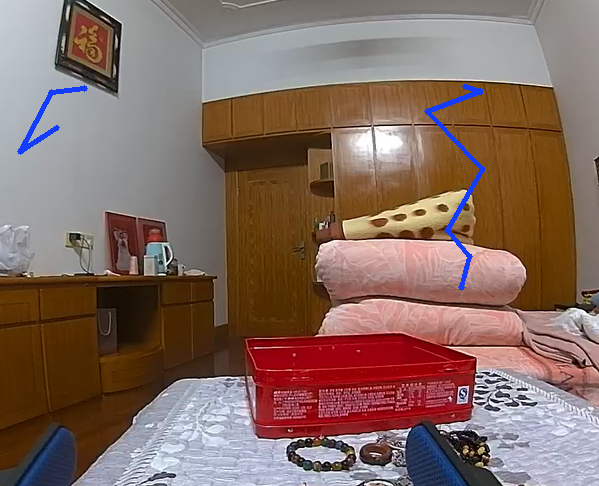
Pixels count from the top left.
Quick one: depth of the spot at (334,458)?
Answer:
Roughly 0.32 meters
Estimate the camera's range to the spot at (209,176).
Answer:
Roughly 4.18 meters
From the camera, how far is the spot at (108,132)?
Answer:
Roughly 2.63 meters
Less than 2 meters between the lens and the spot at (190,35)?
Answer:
No
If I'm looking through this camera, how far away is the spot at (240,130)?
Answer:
Roughly 3.99 meters
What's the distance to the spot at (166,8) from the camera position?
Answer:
Roughly 3.34 meters
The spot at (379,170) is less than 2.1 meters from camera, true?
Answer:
No
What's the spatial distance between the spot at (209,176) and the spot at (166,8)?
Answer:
Roughly 1.84 meters
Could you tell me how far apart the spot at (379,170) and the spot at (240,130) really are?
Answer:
Roughly 1.41 meters
